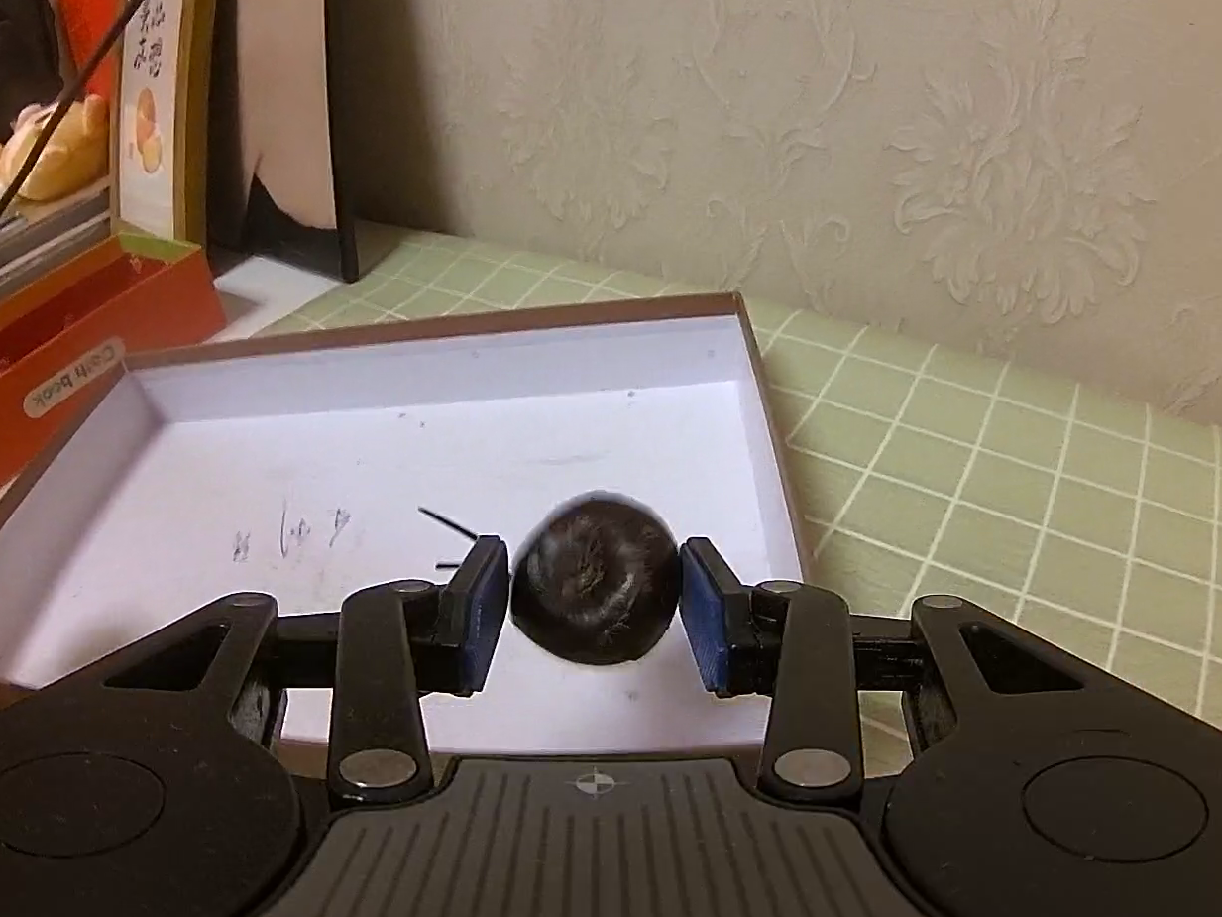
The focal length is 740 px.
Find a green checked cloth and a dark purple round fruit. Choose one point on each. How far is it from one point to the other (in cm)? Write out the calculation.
Green checked cloth: pixel (1044, 466), depth ≈ 26.0 cm
Dark purple round fruit: pixel (598, 580), depth ≈ 12.1 cm
Offset across the image ≈ 18.2 cm
Depth offset = 26.0 - 12.1 = 13.9 cm
Distance = √(offset across the image² + depth offset²) = √(18.2² + 13.9²) = 22.9 cm
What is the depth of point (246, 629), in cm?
8.1
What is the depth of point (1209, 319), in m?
0.259
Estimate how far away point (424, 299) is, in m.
0.457
